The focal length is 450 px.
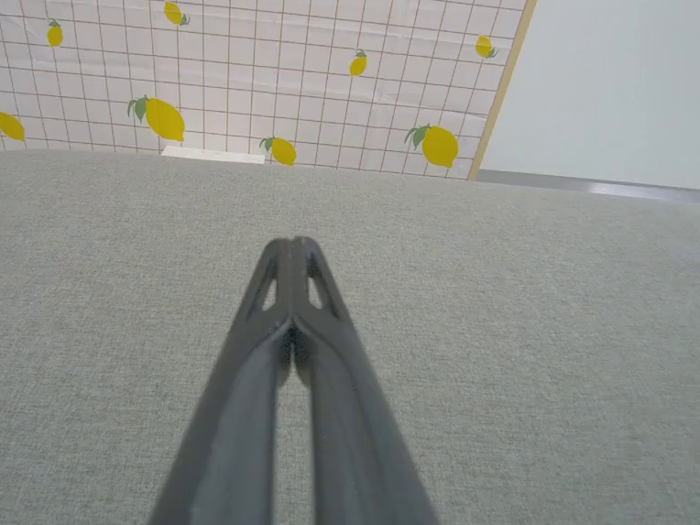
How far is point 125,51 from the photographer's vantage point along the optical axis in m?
0.790

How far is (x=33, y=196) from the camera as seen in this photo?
34.5 centimetres

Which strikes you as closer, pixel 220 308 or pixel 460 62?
pixel 220 308

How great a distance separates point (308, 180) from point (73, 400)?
285mm

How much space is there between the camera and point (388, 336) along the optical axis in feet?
0.922

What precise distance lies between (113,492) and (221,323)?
0.104 metres

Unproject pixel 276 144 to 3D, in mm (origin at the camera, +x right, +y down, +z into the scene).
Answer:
(-159, -257, 951)

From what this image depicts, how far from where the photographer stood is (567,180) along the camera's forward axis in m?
1.287

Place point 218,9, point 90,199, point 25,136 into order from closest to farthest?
point 90,199 → point 218,9 → point 25,136

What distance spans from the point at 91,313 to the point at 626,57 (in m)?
1.257

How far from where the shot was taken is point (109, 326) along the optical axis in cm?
24.9

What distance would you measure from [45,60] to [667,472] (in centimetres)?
104.9

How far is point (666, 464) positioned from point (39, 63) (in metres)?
1.056

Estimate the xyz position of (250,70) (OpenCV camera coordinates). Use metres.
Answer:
(-0.194, -0.382, 0.847)

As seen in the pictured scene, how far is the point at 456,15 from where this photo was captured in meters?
0.837

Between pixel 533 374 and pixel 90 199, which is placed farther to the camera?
pixel 90 199

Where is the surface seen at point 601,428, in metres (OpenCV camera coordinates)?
(0.129, 0.085, 0.262)

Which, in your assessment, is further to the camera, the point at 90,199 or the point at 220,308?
the point at 90,199

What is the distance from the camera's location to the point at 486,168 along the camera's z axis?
4.017 ft

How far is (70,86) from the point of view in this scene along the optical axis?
0.815 metres

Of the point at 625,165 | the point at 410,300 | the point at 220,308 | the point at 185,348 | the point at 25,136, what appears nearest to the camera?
the point at 185,348

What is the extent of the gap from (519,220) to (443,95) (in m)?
0.581

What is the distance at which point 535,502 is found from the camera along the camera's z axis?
0.224 metres
